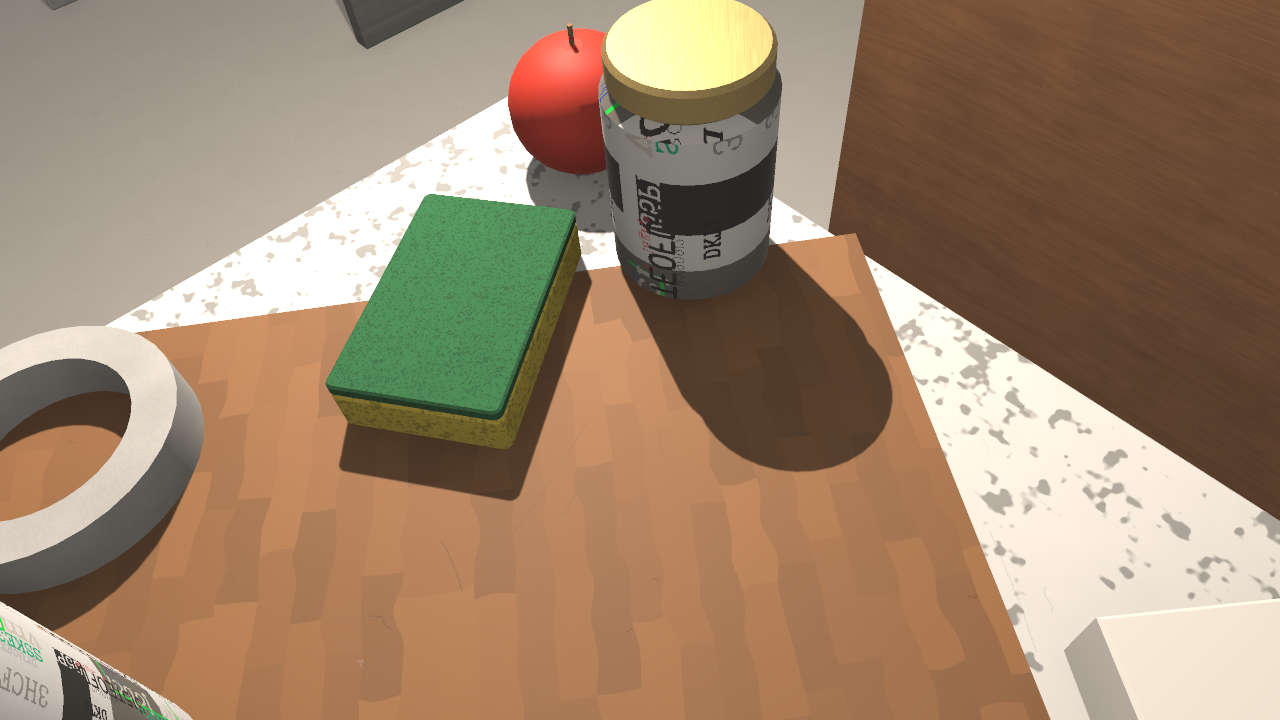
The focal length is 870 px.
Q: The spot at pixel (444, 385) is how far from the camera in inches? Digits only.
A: 13.4
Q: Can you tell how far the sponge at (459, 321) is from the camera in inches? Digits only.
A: 14.2
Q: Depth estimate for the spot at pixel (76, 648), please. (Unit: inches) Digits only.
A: 9.6
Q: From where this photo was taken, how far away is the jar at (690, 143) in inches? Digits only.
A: 12.6
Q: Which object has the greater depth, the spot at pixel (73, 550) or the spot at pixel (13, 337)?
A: spot at pixel (13, 337)
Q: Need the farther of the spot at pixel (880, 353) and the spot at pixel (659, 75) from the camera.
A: spot at pixel (880, 353)
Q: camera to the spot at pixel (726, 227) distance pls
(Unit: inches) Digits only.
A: 14.1
